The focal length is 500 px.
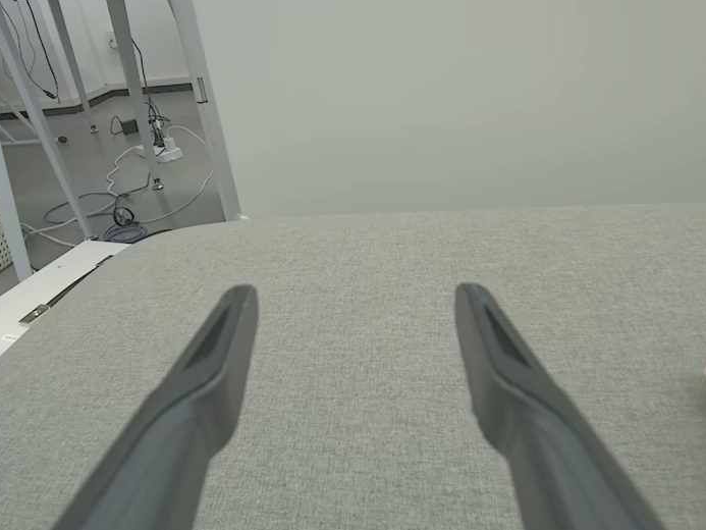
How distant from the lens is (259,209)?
80.4 centimetres

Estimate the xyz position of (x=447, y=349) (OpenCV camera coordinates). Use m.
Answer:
(0.058, 0.050, 0.302)

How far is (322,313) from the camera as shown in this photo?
1.137 feet

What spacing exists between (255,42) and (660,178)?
573 millimetres

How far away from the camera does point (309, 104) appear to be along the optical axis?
2.277ft

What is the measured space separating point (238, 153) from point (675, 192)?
62.0 cm

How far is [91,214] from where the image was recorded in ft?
5.14

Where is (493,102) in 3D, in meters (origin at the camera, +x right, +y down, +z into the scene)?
(0.184, -0.213, 0.654)

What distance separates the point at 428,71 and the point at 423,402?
0.50 metres

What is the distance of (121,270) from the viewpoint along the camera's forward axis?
465 mm

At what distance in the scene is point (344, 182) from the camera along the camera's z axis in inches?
29.53

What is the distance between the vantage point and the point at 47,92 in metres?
2.66

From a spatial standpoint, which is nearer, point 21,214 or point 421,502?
point 421,502

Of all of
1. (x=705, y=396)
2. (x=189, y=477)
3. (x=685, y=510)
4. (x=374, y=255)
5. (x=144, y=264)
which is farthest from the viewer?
(x=144, y=264)

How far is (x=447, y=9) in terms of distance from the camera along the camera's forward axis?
60.5cm

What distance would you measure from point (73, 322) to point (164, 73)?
275.4 centimetres

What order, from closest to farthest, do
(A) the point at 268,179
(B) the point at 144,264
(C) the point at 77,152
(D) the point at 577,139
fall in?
(B) the point at 144,264, (D) the point at 577,139, (A) the point at 268,179, (C) the point at 77,152

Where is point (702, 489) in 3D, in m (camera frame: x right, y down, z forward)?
(0.151, 0.097, 0.214)

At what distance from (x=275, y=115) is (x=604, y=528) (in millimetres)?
710

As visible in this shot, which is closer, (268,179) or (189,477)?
(189,477)

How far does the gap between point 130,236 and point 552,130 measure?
117.2cm

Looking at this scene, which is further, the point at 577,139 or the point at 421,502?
the point at 577,139

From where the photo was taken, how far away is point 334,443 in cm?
25.5
